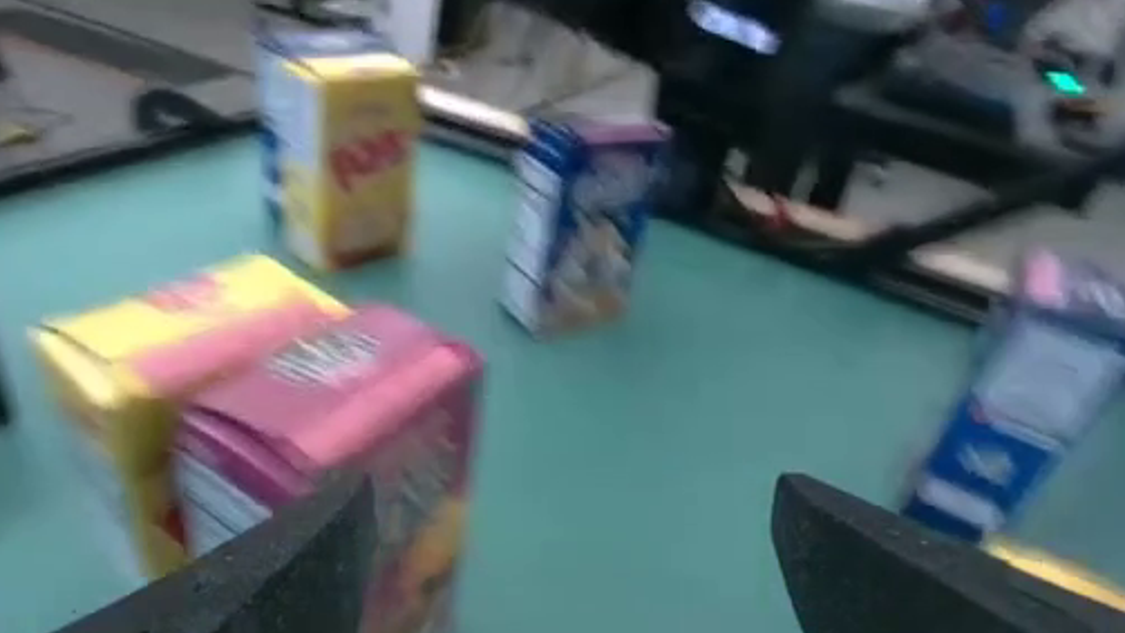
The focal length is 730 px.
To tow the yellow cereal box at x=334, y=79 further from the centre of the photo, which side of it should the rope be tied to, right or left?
Left.
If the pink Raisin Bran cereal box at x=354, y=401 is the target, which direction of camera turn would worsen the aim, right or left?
Right.
